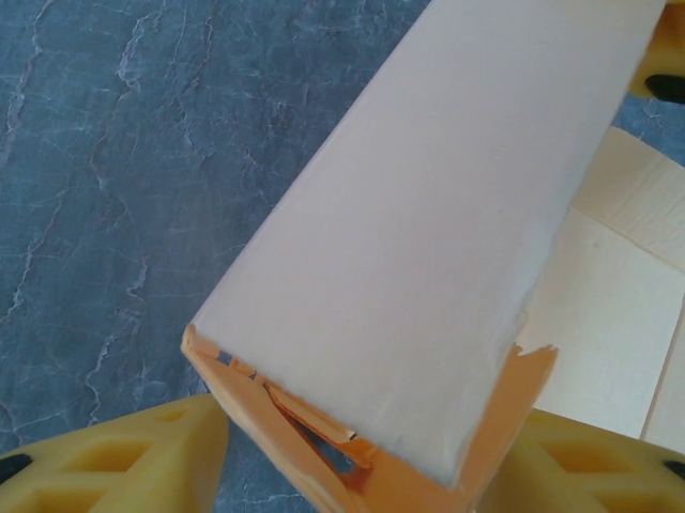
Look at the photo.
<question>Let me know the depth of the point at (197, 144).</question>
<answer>18.0 centimetres, roughly.</answer>
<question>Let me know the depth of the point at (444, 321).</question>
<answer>5.1 centimetres, roughly.</answer>
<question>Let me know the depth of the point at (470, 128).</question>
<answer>6.4 centimetres, roughly.</answer>
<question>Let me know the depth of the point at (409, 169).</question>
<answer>6.3 centimetres, roughly.</answer>
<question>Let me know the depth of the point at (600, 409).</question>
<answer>17.3 centimetres, roughly.</answer>
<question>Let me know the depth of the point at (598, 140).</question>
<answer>5.8 centimetres, roughly.</answer>
